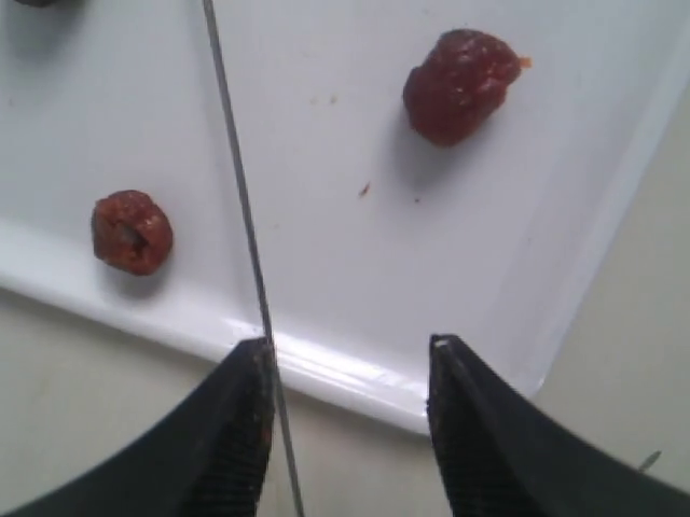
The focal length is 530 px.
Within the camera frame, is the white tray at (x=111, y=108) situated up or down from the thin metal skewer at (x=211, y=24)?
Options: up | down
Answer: down
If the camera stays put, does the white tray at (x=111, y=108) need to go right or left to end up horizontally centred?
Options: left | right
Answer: right
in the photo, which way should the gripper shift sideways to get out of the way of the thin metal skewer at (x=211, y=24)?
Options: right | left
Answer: right
